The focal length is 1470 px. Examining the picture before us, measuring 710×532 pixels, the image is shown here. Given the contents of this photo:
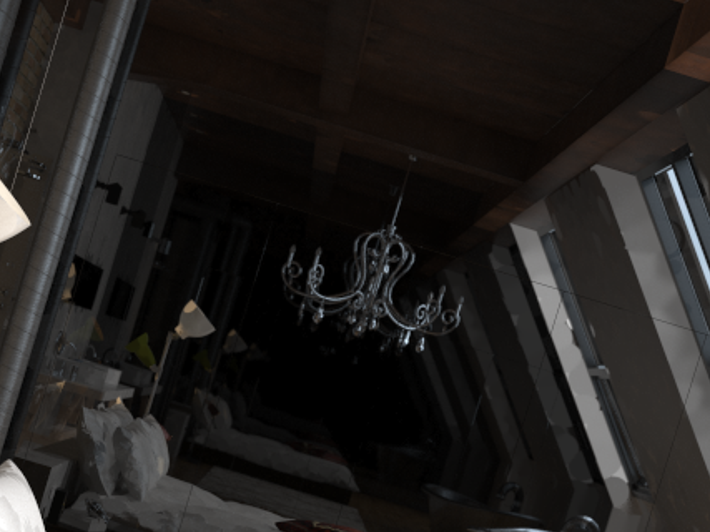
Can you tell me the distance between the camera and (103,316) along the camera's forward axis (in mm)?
6496

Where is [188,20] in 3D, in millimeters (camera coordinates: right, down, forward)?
(-736, -1074, 6607)

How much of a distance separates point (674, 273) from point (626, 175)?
483mm

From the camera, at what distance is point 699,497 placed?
6.55 metres

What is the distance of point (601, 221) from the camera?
6620mm

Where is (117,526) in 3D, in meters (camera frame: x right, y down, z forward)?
(-1.05, 1.15, 6.43)

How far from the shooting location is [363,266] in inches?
258

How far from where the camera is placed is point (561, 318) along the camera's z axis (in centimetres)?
658

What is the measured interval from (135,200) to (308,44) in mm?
1027

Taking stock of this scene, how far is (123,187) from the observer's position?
6541 mm

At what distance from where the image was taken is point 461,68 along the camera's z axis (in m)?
6.64

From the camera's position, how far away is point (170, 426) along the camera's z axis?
6.47 meters

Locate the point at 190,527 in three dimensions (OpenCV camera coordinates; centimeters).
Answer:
(-73, 116, 644)

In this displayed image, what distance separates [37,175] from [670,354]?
291 cm

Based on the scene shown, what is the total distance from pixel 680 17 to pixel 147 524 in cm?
324

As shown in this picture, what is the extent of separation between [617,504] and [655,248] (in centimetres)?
115

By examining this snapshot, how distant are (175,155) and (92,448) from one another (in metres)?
1.35

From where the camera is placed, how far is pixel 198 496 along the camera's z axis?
254 inches
